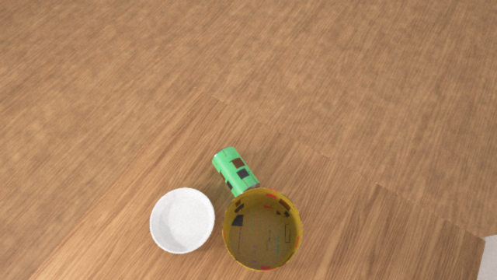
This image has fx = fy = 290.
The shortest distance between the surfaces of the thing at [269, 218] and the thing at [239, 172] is 1.2 cm.
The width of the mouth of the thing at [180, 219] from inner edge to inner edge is 14.1 cm.
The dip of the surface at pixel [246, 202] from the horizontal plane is 85 degrees.
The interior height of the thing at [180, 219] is 2.1 cm.
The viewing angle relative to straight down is 27 degrees.
